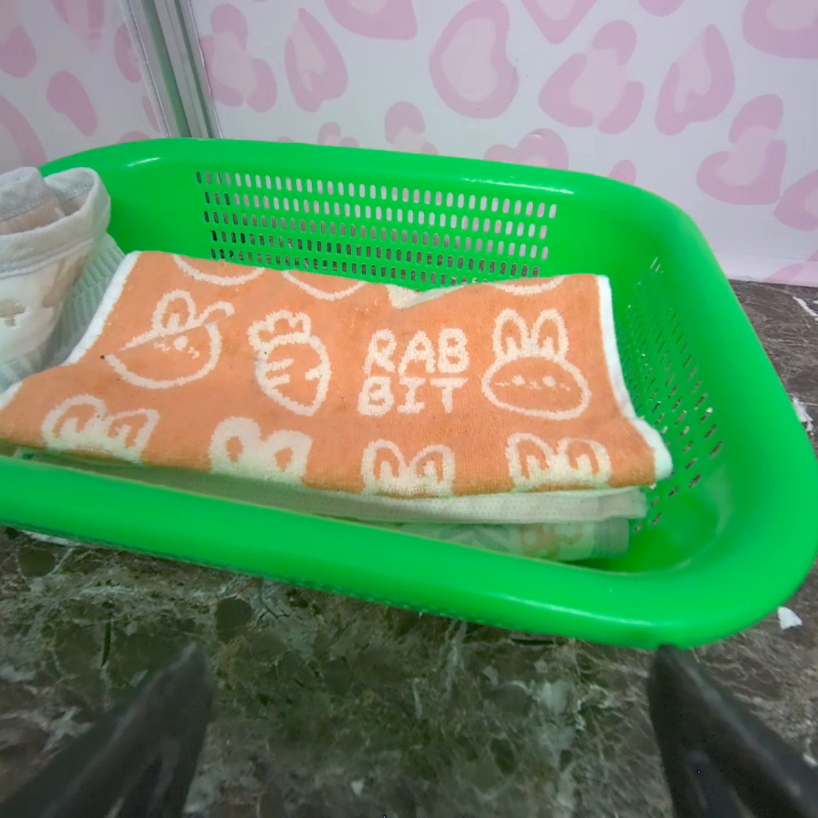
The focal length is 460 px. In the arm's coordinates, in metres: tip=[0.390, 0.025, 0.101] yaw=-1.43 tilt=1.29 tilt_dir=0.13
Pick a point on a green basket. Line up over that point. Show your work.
Green basket: pixel (425, 588)
Where the gripper would land: (413, 781)
Gap right in the image ≈ 0.001 m
Gap up in the image ≈ 0.016 m
Image right, in the arm's axes = (cos(yaw), sin(yaw)) = (cos(-1.43), sin(-1.43)) = (0.140, -0.990)
Image up, in the arm's axes = (-sin(yaw), cos(yaw)) = (0.990, 0.140)
Move = gap right × image right + gap up × image up = 0.001 × (0.140, -0.990) + 0.016 × (0.990, 0.140) = (0.016, 0.001) m
New position = tip + move = (0.390, 0.025) + (0.016, 0.001) = (0.406, 0.026) m
Length of the move = √(0.016² + 0.001²) = 0.016 m
Already lined up (within 0.02 m)? 0.016 < 0.02, so yes
